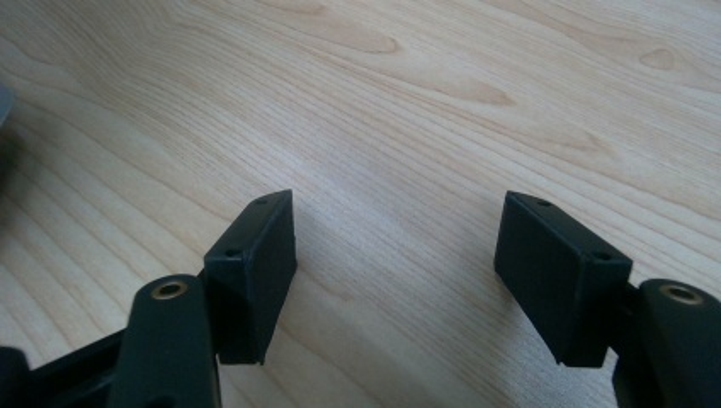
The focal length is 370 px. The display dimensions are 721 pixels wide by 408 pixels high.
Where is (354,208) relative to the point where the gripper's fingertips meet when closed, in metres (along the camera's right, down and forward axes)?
(-0.010, -0.007, 0.005)

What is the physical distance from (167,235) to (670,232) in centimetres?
15.4

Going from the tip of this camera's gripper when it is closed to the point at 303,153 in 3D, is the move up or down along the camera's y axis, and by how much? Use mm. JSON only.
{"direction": "up", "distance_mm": 26}

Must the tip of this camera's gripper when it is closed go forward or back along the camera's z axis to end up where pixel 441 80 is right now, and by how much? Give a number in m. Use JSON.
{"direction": "forward", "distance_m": 0.031}

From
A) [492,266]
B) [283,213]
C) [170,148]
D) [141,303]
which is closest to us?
[141,303]

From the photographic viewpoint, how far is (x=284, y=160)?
0.13 m

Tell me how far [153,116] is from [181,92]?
1.4cm

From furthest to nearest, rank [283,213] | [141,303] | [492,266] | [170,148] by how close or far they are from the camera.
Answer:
[170,148] → [492,266] → [283,213] → [141,303]

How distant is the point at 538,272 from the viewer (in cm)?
7.7

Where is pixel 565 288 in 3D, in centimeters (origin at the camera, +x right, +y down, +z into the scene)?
(3.9, 1.6, 6.9)

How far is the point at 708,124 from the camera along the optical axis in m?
0.13

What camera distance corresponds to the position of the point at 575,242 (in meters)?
0.07

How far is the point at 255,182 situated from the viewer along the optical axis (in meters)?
0.12

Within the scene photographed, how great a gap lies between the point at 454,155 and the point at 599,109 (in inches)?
2.37

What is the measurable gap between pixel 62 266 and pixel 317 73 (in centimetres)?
10.7

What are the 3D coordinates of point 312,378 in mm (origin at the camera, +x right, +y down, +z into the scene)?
(-12, 44, 93)

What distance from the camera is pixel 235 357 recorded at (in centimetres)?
7.0

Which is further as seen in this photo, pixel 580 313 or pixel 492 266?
pixel 492 266

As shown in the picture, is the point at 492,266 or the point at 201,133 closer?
the point at 492,266

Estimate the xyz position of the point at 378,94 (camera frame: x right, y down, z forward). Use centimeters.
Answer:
(0.7, -4.2, 14.1)

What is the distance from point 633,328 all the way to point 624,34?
0.491 ft

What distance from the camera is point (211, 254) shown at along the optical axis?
0.218 feet

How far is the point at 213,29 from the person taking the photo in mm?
160

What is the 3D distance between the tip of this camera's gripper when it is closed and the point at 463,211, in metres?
0.03

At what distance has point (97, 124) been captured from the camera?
5.31 inches

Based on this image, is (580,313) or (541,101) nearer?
(580,313)

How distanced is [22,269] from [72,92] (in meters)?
0.07
